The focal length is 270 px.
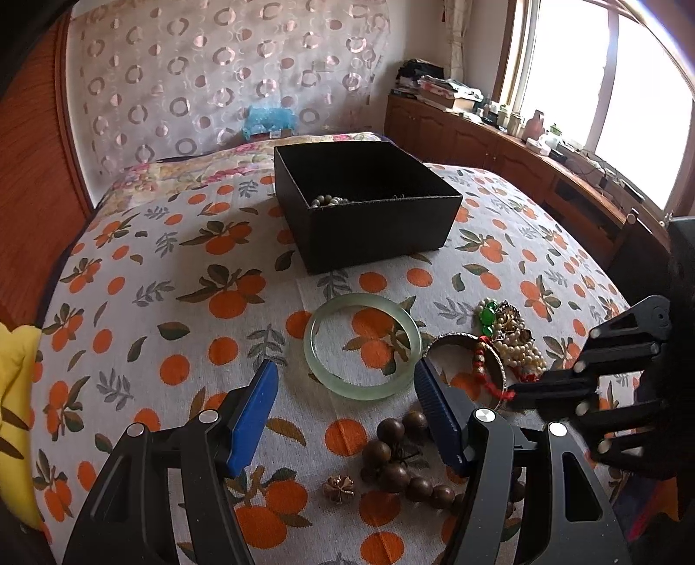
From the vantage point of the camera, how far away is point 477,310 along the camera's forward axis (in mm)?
186

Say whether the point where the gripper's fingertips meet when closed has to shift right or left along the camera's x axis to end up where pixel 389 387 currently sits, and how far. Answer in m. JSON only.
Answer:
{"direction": "right", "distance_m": 0.024}

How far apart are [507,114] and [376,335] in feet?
6.145

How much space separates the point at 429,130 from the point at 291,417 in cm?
194.5

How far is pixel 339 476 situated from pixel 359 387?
5.1 centimetres

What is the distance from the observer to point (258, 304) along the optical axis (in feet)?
0.563

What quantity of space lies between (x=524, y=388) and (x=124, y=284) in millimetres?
301

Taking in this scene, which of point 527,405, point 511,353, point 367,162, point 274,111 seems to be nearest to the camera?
point 527,405

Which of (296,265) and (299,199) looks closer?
(299,199)

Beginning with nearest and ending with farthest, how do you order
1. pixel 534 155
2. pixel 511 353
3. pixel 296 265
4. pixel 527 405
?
1. pixel 527 405
2. pixel 511 353
3. pixel 296 265
4. pixel 534 155

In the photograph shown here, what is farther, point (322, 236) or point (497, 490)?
point (322, 236)

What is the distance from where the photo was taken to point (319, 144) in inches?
9.17

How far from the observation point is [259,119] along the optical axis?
1526mm

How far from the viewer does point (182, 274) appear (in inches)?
7.15

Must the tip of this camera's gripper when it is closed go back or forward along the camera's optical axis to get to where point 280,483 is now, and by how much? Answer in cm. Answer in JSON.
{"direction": "back", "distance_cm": 2.7}

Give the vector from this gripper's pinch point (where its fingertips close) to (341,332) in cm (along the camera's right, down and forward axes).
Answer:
(-0.3, -1.2, 3.4)

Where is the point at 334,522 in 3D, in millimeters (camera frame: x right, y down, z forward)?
(-6, 108, 93)

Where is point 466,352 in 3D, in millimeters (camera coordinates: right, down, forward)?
(80, 38, 163)

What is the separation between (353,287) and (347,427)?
0.097m

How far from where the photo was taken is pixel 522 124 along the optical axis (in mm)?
1114

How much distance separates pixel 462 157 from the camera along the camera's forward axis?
1.371 m

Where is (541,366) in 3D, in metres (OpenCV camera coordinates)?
(0.144, 0.052, 0.155)

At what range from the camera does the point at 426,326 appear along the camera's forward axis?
174mm

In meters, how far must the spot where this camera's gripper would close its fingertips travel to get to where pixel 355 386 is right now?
0.020

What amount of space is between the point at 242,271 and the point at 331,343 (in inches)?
3.50

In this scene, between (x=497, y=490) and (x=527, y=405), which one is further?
(x=527, y=405)

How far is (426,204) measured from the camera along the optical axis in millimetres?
180
